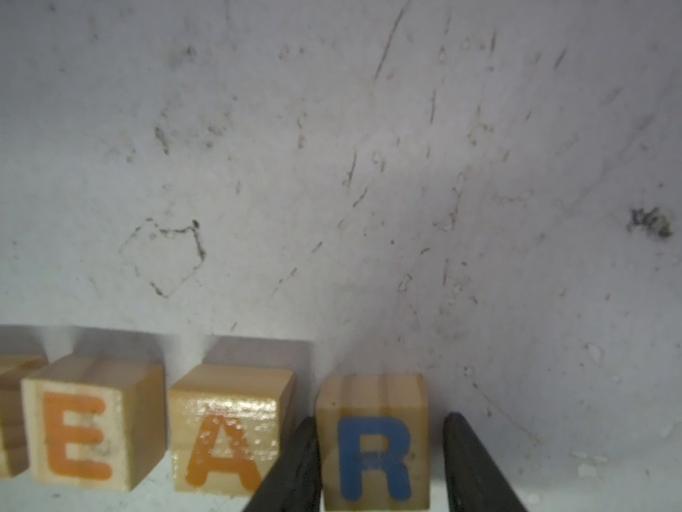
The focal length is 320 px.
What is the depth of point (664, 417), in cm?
9.5
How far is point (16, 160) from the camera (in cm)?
9.1
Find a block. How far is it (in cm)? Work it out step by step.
Position in the image: (372, 410)
Edge pixels: (319, 444), (428, 442)
Size in pixels = sqrt((428 - 319)^2 + (444 - 442)^2) = 109 px
Actual size ≈ 2.9 cm
Depth = focal length * actual size / size in pixels = 320 * 2.9 / 109 = 8.5 cm
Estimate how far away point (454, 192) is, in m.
0.088
